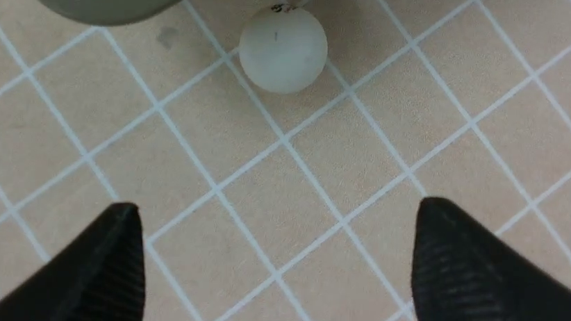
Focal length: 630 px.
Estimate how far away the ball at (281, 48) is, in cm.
27.9
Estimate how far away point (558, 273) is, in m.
0.306
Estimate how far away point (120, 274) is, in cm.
9.9
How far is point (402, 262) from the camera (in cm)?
30.2
